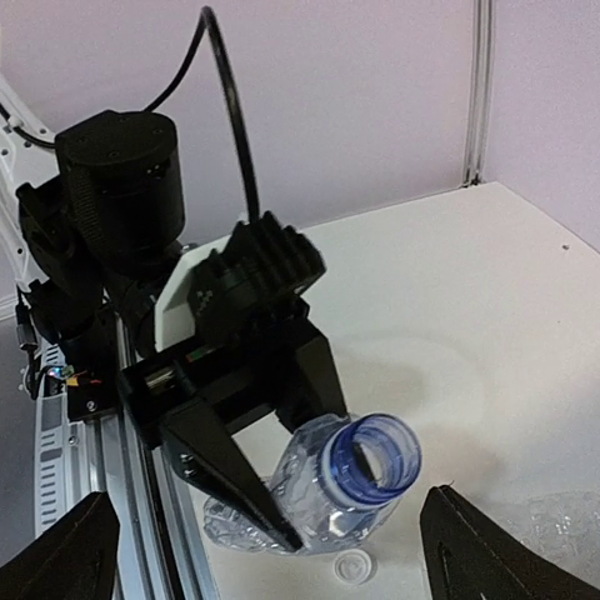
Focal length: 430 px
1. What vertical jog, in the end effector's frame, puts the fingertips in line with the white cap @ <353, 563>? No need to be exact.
0.24 m down
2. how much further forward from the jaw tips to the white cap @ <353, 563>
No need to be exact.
0.12 m
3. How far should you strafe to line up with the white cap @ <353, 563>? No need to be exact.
0.07 m to the right
